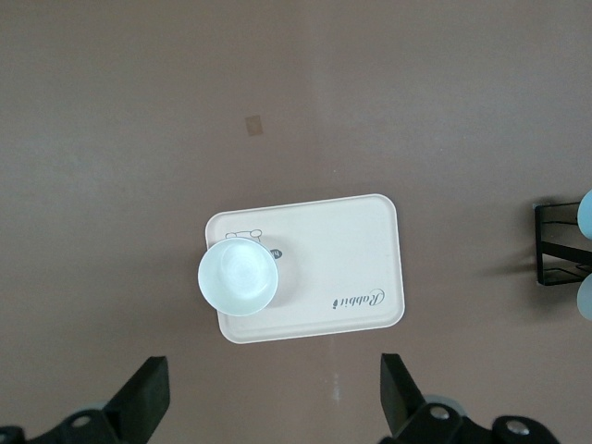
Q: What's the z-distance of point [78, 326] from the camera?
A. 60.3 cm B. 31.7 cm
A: A.
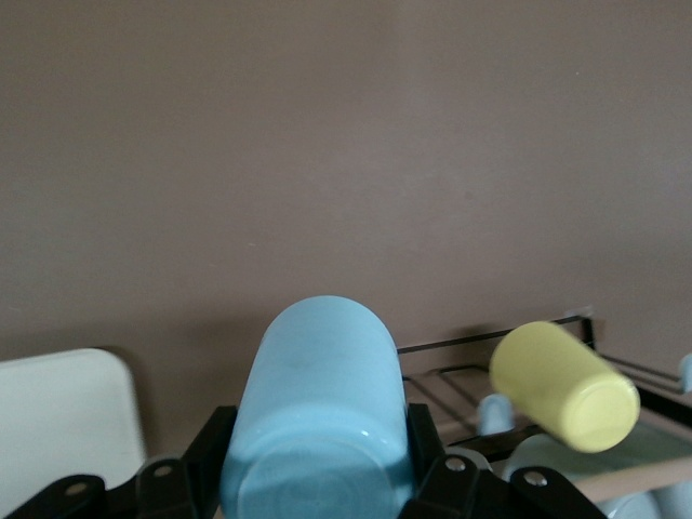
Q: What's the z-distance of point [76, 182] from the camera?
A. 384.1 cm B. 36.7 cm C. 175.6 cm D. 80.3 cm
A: B.
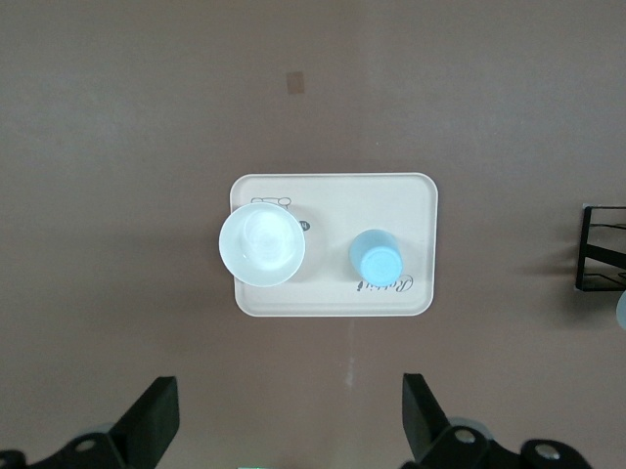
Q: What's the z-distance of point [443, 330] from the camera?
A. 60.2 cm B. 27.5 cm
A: A.
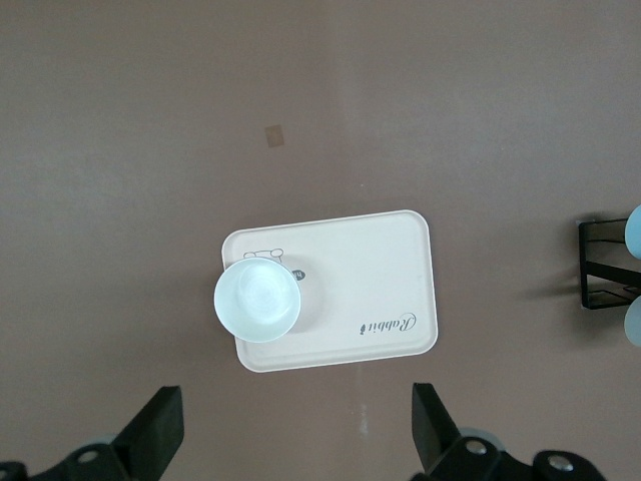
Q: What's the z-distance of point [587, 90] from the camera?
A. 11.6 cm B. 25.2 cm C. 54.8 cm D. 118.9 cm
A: C.
